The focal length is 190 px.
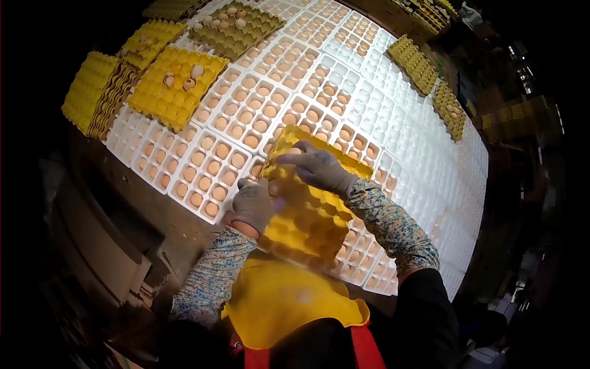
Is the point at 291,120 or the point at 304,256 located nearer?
the point at 304,256

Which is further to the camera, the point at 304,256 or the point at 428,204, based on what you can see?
the point at 428,204

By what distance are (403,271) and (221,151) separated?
57.1 cm

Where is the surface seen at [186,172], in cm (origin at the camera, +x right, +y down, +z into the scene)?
(-32.2, -2.1, 53.3)

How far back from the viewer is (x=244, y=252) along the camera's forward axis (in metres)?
0.313

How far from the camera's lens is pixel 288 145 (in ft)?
1.581

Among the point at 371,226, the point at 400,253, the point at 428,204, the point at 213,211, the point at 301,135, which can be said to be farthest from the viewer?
the point at 428,204

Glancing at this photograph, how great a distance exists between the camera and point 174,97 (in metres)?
0.492

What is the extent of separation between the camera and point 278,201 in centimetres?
43.3

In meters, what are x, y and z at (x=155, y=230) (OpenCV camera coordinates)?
(-1.082, 0.413, 1.207)

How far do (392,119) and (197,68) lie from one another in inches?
29.65

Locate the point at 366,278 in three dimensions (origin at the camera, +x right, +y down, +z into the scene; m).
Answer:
(0.289, 0.368, 0.592)

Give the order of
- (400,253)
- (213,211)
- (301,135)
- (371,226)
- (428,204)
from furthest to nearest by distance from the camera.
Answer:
(428,204) > (213,211) > (301,135) > (371,226) > (400,253)

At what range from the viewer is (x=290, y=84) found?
618 millimetres

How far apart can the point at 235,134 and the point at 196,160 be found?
150mm

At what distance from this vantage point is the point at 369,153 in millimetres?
641

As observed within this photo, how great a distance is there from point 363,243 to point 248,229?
45.1cm

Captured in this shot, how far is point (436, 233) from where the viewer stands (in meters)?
0.688

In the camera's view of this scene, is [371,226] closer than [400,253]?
No

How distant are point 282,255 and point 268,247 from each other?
0.178 feet

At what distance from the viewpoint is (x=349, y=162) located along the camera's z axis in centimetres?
53.3

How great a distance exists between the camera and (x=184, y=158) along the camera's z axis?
1.690 feet

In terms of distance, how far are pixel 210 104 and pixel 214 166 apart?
220 mm
